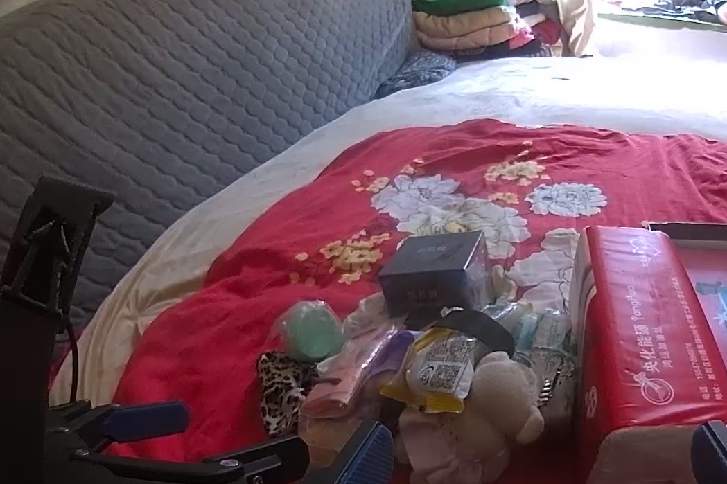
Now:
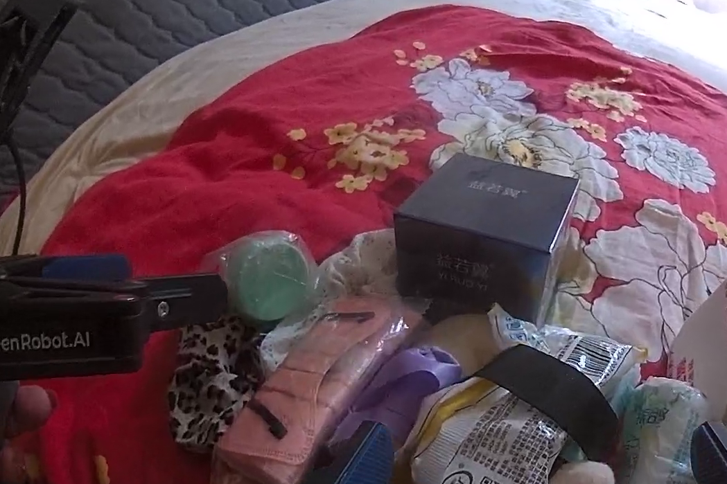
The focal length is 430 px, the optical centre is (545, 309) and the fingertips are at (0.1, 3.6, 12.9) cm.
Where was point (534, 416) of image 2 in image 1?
[459, 334]
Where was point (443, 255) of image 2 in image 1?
[410, 291]
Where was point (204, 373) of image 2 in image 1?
[283, 391]
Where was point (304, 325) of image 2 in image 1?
[340, 351]
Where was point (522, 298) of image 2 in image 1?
[460, 301]
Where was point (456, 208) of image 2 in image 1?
[411, 264]
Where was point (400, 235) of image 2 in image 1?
[385, 292]
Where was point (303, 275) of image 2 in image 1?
[334, 325]
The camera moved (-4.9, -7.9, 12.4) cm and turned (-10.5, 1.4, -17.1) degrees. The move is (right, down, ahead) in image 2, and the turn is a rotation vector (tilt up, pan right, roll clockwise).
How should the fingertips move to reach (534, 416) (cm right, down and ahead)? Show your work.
In image 1: (459, 334)
Lens distortion: small
Without the rotation = (459, 334) rotated by (10.5, -1.4, 17.1) degrees = (455, 227)
Shift in y = 227 − 416 = -189 px
Pixels from centre = 227 − 309 = -82 px
Depth = (focal length × move down − pixels from centre × move ahead) ÷ shift = (430 × (-7.9) − (-82) × 12.4) ÷ (-189) = (-3397 − (-1016.8)) ÷ (-189) = -2380.2 ÷ (-189) = 12.6 cm
Right of the camera = (x − centre x) × depth ÷ focal length = (534 − 545) × 12.6 ÷ 430 = -0.3 cm
Down from the camera = (y − centre y) × depth ÷ focal length = (416 − 309) × 12.6 ÷ 430 = 3.1 cm
Offset = (right, down, depth) − fingertips = (-0.3, 3.1, 12.6) − (0.1, 3.6, 12.9) = (-0.4, -0.5, -0.3) cm
If I closed now, would that point be between the fingertips? yes
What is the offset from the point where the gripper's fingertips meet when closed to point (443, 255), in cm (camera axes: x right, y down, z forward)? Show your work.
In image 1: (410, 291)
Lens distortion: small
Without the rotation = (410, 291) rotated by (10.5, -1.4, 17.1) degrees = (418, 169)
Shift in y = 169 − 255 = -86 px
Pixels from centre = 169 − 309 = -140 px
Depth = (focal length × move down − pixels from centre × move ahead) ÷ shift = (430 × (-7.9) − (-140) × 12.4) ÷ (-86) = (-3397 − (-1736)) ÷ (-86) = -1661 ÷ (-86) = 19.3 cm
Right of the camera = (x − centre x) × depth ÷ focal length = (443 − 545) × 19.3 ÷ 430 = -4.6 cm
Down from the camera = (y − centre y) × depth ÷ focal length = (255 − 309) × 19.3 ÷ 430 = -2.4 cm
Offset = (right, down, depth) − fingertips = (-4.6, -2.4, 19.3) − (0.1, 3.6, 12.9) = (-4.7, -6.0, 6.4) cm
If I closed now, would that point be between the fingertips? no
